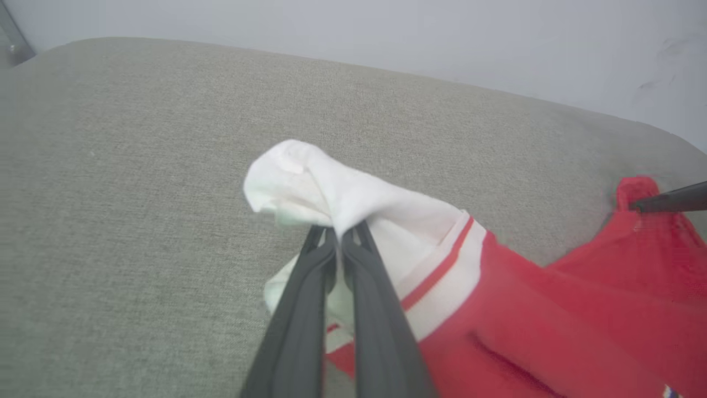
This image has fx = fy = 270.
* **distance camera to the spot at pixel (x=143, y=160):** 0.200 metres.
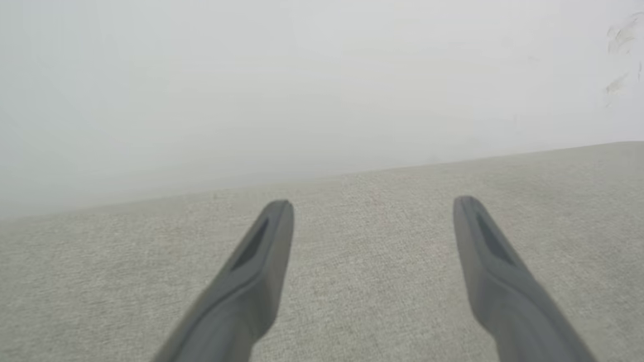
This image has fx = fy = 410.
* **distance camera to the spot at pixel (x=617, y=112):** 0.681 metres.
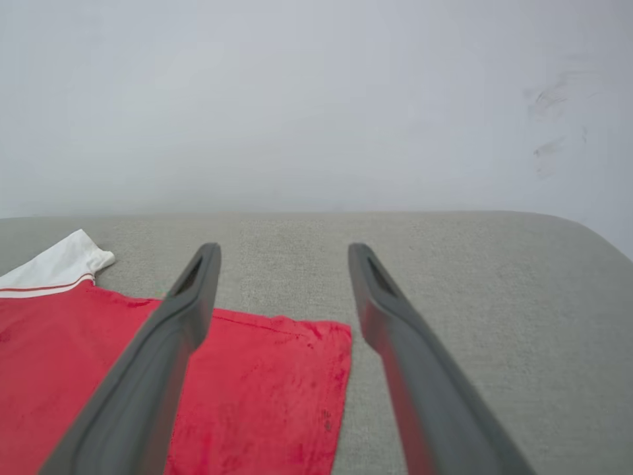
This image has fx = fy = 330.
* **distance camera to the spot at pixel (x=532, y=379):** 0.257 metres.
